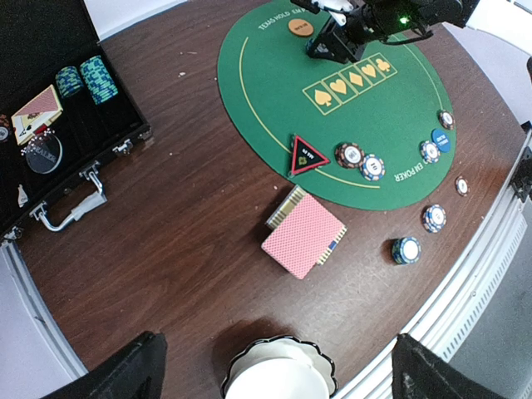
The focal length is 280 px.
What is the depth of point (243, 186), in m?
0.374
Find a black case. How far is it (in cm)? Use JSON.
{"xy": [110, 124], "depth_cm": 34.0}
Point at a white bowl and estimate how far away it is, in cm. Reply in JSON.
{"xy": [279, 378], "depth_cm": 25.7}
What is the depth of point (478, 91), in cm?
54.9
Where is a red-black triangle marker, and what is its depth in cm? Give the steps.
Position in the image: (307, 158)
Endpoints: (293, 155), (327, 158)
Apparent size = sqrt((327 - 293)^2 + (158 - 155)^2) = 34 px
Real size: about 5.0 cm
Distance from the camera = focal length * real size / apparent size = 280 * 5.0 / 34 = 41.2 cm
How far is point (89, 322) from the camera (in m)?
0.294
